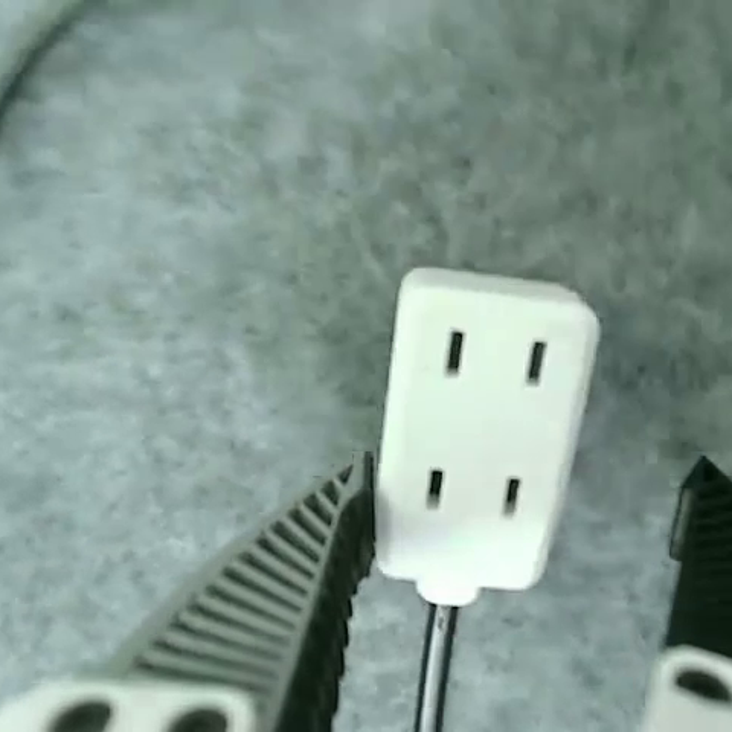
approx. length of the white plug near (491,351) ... 56 millimetres
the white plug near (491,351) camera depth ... 101 millimetres
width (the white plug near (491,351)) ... 30 millimetres
